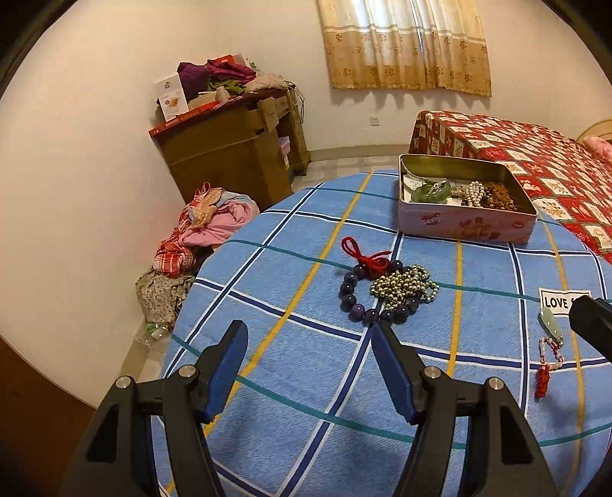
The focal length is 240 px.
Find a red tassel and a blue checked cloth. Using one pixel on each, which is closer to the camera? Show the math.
Red tassel: at (377, 264), depth: about 23.5 cm
Blue checked cloth: at (311, 421), depth: about 14.1 cm
Depths: 14.1 < 23.5
Closer: blue checked cloth
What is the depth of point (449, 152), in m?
0.737
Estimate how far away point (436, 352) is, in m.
0.166
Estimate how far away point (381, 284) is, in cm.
21.8
